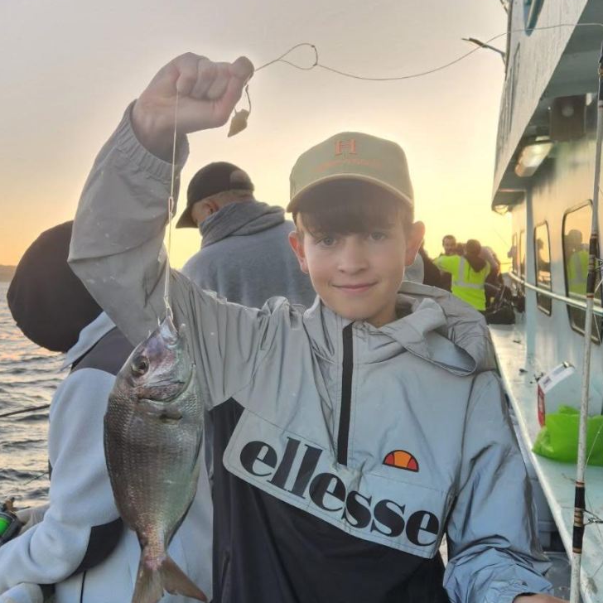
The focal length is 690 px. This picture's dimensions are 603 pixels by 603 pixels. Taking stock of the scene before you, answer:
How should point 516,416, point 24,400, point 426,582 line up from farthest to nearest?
1. point 24,400
2. point 516,416
3. point 426,582

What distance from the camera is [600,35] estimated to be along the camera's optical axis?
320 cm

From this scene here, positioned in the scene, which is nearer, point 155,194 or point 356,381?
point 155,194

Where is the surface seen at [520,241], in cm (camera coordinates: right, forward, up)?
(391, 1228, 107)

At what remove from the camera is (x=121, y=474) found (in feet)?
5.22

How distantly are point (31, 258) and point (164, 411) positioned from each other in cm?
98

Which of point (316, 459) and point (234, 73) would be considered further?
point (316, 459)

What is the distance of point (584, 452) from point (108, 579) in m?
1.55

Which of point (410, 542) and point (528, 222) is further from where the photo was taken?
point (528, 222)

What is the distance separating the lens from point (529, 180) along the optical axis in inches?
323

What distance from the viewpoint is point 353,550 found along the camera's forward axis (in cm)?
183

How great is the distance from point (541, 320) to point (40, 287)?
7031 millimetres

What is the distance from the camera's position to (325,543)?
1.86 meters

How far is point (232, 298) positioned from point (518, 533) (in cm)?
201

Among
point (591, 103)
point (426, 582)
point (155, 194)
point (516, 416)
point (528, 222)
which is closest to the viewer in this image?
point (155, 194)

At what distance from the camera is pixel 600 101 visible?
1779 mm

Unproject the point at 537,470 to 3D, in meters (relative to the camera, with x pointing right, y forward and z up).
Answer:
(1.32, 3.82, -0.95)

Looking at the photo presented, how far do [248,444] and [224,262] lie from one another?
1626 mm

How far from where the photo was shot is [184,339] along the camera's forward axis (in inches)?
62.5

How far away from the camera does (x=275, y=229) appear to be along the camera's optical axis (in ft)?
11.8

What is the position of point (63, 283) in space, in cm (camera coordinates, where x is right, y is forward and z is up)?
(-78, 229, 6)

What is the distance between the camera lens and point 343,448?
6.20 feet

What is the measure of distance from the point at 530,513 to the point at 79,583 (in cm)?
148
